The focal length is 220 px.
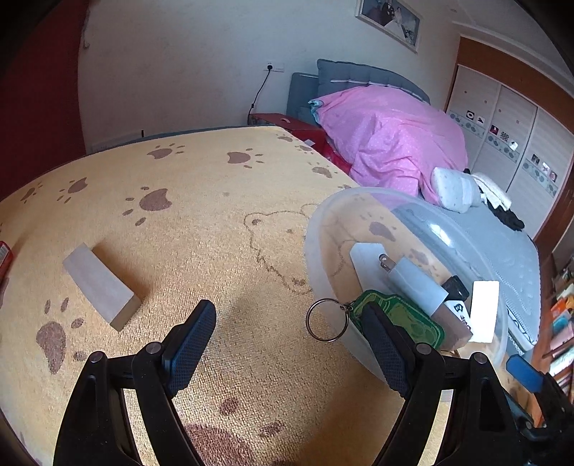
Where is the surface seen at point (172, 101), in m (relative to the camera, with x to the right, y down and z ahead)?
(-0.768, -0.942, 1.103)

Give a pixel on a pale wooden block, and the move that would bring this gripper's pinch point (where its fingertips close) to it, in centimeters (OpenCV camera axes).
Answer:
(100, 285), offset (-13.4, -0.4, -1.6)

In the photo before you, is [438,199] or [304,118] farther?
[304,118]

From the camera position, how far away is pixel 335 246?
20.6 centimetres

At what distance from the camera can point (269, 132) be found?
0.417m

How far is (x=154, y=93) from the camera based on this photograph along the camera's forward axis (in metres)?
0.990

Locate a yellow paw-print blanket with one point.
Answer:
(201, 200)

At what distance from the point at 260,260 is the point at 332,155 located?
52.73 inches

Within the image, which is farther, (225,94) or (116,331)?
(225,94)

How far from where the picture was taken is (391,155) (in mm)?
956

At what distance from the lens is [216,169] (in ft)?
0.891

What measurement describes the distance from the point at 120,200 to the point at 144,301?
0.481ft

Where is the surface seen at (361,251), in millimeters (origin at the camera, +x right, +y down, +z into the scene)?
(63, 7, 181)

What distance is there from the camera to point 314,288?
0.131 meters

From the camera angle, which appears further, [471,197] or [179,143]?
[471,197]

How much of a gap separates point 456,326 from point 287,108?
5.994 ft

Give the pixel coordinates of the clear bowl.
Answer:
(315,229)

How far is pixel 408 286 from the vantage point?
13.0 centimetres

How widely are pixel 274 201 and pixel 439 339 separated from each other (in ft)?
0.671

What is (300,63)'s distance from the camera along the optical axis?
4.280ft
